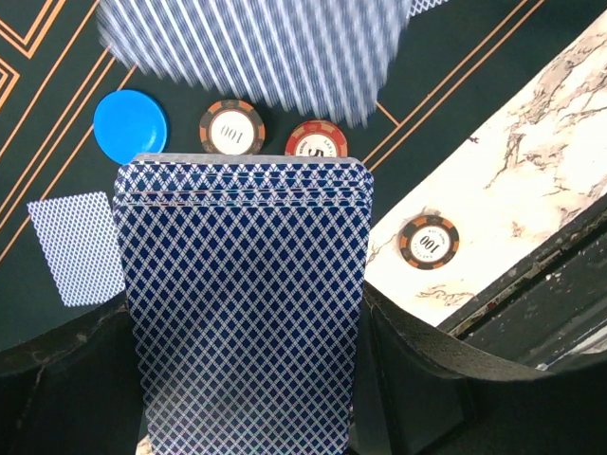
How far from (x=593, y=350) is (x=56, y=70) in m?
0.434

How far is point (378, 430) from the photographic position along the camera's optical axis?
0.328 ft

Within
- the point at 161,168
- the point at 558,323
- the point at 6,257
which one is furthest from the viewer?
the point at 558,323

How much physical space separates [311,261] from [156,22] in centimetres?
21.7

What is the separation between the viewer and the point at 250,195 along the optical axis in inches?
3.93

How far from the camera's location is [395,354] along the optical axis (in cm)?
8.9

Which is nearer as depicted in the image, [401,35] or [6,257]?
[401,35]

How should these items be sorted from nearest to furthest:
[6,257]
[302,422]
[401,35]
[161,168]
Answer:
1. [161,168]
2. [302,422]
3. [401,35]
4. [6,257]

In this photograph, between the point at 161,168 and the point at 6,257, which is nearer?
the point at 161,168

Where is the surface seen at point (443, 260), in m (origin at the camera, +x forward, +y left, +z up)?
(0.294, -0.097, -0.023)

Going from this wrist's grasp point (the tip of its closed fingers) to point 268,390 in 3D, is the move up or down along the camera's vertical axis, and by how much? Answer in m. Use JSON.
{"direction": "down", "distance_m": 0.027}

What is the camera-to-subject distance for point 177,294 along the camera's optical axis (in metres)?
0.107

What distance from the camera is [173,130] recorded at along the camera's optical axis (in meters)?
0.269

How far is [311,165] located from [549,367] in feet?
1.065

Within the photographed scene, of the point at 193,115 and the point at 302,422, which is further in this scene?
the point at 193,115

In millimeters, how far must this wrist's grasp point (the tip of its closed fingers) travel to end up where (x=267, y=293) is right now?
41

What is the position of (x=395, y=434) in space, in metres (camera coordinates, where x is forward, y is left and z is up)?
(0.089, -0.019, -0.044)

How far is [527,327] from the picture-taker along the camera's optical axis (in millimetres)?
325

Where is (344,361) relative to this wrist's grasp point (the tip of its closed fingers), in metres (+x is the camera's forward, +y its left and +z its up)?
(-0.029, -0.030, -0.018)

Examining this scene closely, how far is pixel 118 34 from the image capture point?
24.9 centimetres

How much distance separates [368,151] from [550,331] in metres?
0.202

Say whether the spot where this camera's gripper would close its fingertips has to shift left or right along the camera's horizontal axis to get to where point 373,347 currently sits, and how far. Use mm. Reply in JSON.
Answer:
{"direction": "right", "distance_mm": 36}

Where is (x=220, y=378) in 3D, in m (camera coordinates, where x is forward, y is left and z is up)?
(0.117, 0.024, -0.044)

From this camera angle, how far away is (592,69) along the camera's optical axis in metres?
0.262

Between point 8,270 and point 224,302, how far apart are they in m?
0.289

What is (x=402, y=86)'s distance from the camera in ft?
0.860

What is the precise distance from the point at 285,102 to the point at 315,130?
2.7cm
